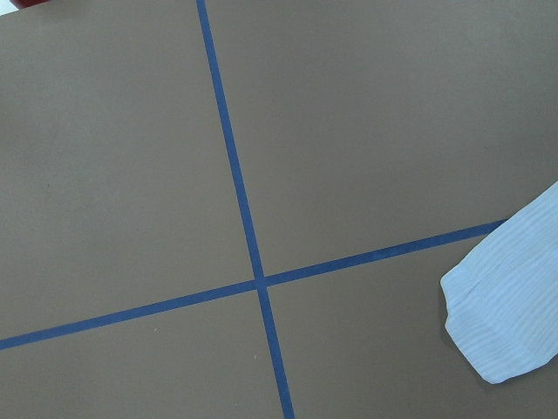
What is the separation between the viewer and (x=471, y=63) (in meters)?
0.43

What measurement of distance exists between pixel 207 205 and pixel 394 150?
0.20m

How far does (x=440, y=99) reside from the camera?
0.43 m

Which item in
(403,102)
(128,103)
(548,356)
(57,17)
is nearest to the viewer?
(548,356)

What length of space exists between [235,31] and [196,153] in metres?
0.15

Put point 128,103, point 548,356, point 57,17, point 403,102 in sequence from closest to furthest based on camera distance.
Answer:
point 548,356
point 403,102
point 128,103
point 57,17

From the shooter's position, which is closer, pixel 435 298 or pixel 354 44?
pixel 435 298

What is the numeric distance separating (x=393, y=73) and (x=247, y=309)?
293mm

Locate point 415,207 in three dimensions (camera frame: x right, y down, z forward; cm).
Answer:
(13.7, -0.5, 40.8)

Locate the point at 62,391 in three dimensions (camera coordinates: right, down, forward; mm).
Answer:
(-217, 179, 403)

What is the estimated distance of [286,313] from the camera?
399mm

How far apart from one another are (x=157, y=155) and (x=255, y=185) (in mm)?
115

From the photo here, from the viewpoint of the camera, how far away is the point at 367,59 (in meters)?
0.44

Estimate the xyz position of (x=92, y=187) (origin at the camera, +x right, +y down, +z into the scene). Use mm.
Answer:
(-204, -27, 443)

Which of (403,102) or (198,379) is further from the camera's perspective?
(403,102)

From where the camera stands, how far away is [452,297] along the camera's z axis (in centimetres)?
38.0

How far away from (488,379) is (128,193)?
0.40 metres

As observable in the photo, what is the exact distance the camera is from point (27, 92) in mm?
474

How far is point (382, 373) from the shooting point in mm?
381

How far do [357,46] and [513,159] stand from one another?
20.2 centimetres

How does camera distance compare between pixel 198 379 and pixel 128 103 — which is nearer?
pixel 198 379

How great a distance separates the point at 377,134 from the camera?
0.43 m

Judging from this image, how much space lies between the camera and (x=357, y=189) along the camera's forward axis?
1.367 ft
